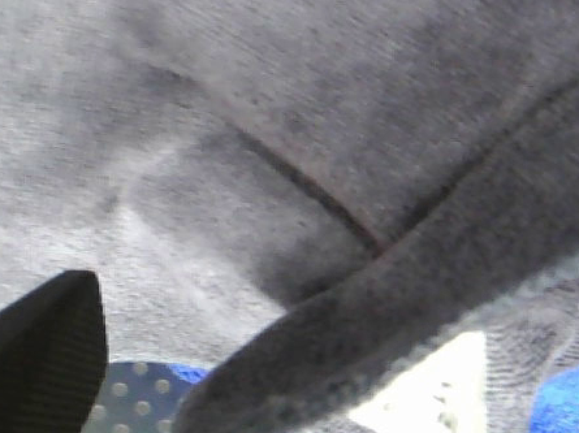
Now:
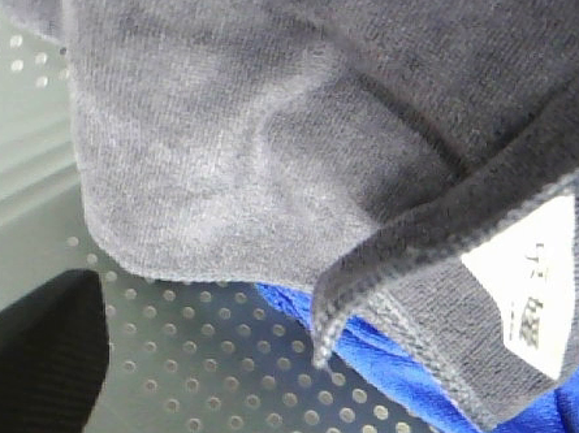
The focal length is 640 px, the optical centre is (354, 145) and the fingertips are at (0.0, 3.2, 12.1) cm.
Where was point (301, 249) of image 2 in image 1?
[196, 323]
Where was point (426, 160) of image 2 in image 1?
[329, 230]
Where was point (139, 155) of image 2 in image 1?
out of view
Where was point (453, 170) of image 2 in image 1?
[361, 242]
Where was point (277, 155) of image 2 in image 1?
[149, 226]
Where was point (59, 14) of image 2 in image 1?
out of view
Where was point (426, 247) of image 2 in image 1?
[295, 393]
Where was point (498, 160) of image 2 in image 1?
[404, 248]
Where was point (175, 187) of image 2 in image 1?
[20, 271]
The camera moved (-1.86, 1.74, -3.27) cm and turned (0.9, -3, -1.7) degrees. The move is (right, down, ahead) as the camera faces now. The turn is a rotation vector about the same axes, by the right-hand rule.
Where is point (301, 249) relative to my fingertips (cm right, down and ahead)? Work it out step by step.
Same point in image 1: (196, 323)
Lens distortion: small
Corrected for the turn = (196, 323) rotated by (-0.9, 3, 1.7) degrees = (225, 327)
Disparity in y = 327 − 249 = 78 px
Pixels from centre = 327 − 145 = 182 px
Depth = (focal length × move down − pixels from centre × move ahead) ÷ disparity = (640 × 1.74 − 182 × (-3.27)) ÷ 78 = (1113.6 − (-595.14)) ÷ 78 = 1708.74 ÷ 78 = 21.9 cm
Right of the camera = (x − centre x) × depth ÷ focal length = (301 − 354) × 21.9 ÷ 640 = -1.8 cm
Down from the camera = (y − centre y) × depth ÷ focal length = (249 − 145) × 21.9 ÷ 640 = 3.6 cm
Offset = (right, down, depth) − fingertips = (-1.8, 3.6, 21.9) − (0.0, 3.2, 12.1) = (-1.8, 0.4, 9.8) cm
Between the fingers? no
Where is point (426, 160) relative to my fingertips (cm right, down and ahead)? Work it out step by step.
Same point in image 1: (329, 230)
Lens distortion: small
Corrected for the turn = (329, 230) rotated by (-0.9, 3, 1.7) degrees = (360, 240)
Disparity in y = 240 − 160 = 80 px
Pixels from centre = 240 − 145 = 95 px
Depth = (focal length × move down − pixels from centre × move ahead) ÷ disparity = (640 × 1.74 − 95 × (-3.27)) ÷ 80 = (1113.6 − (-310.65)) ÷ 80 = 1424.25 ÷ 80 = 17.8 cm
Right of the camera = (x − centre x) × depth ÷ focal length = (426 − 354) × 17.8 ÷ 640 = 2.0 cm
Down from the camera = (y − centre y) × depth ÷ focal length = (160 − 145) × 17.8 ÷ 640 = 0.4 cm
Offset = (right, down, depth) − fingertips = (2.0, 0.4, 17.8) − (0.0, 3.2, 12.1) = (2.0, -2.8, 5.7) cm
Between the fingers? no
